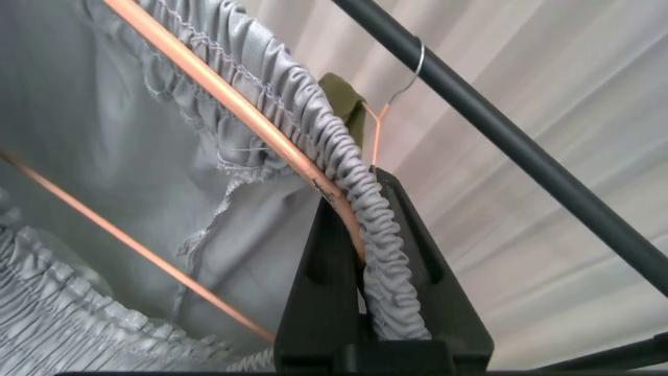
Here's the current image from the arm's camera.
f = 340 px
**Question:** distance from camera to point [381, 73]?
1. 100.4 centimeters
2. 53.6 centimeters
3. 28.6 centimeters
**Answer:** 1.

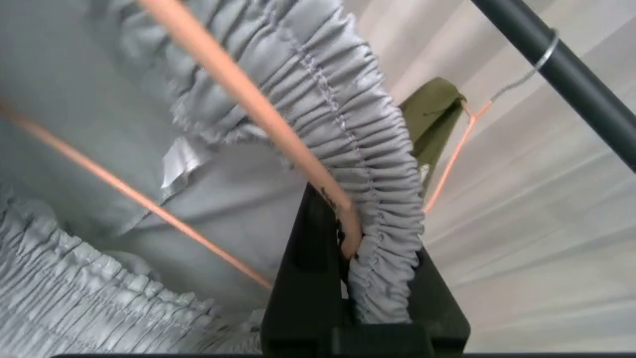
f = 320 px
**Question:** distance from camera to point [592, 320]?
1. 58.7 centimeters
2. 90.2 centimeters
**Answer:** 2.

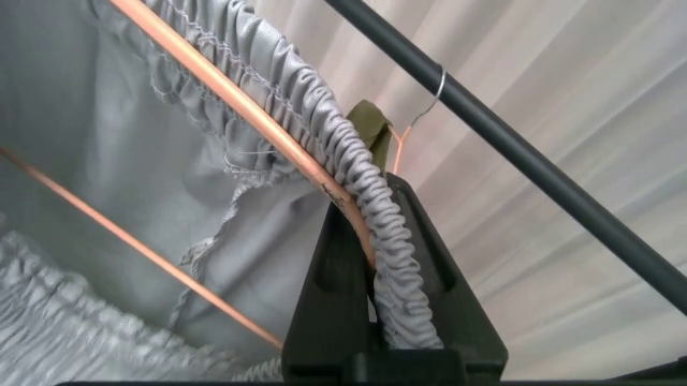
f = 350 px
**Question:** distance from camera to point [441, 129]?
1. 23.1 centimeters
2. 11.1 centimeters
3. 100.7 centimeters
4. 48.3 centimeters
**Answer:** 3.

